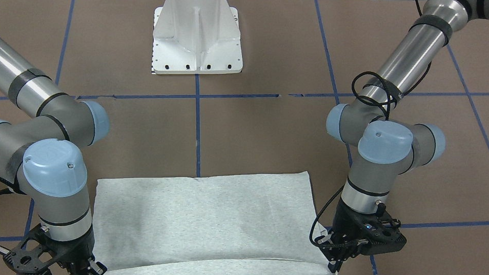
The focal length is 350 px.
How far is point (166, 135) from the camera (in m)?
0.94
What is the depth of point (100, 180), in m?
0.88
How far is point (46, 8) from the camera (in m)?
1.12
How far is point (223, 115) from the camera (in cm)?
97.4
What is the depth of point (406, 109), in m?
1.01
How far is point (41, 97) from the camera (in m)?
0.61
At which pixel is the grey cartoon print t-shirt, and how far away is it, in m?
(228, 261), 0.762 m
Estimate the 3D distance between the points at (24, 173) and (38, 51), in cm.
72.7
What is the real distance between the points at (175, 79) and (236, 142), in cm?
26.7
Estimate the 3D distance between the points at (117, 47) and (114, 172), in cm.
41.9
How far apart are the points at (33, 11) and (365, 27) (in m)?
1.06
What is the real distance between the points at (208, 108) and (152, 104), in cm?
15.5
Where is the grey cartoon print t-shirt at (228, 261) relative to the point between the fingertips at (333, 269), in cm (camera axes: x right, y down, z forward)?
-22.6, -1.7, -0.3
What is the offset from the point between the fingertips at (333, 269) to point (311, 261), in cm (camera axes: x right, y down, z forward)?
-4.3, -1.3, 1.6
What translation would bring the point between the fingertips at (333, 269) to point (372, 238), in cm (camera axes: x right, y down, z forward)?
1.1, -9.2, -17.5
